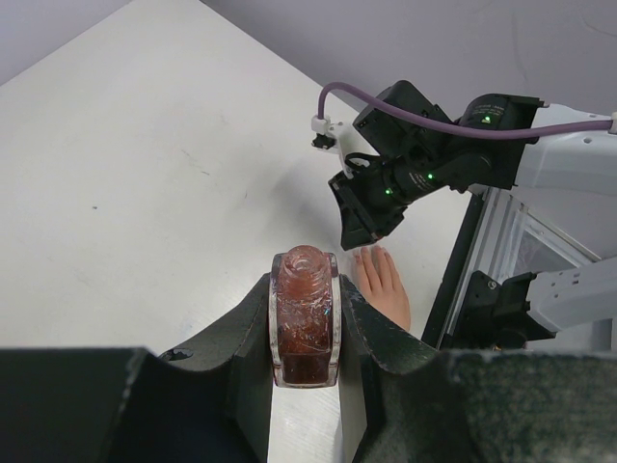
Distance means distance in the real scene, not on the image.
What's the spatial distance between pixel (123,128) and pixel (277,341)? Close to 21.1 in.
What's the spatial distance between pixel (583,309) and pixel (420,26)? Close to 18.4 in.
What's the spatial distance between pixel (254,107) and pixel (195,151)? Close to 5.4 in.
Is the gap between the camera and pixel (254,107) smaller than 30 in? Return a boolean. true
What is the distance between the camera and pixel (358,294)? Close to 4.8 in.
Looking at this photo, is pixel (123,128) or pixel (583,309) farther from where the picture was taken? Pixel (123,128) lies farther out.
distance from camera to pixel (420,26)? Pixel (420,26) sits about 23.4 in away.
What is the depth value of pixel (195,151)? Pixel (195,151) sits about 22.3 in away.
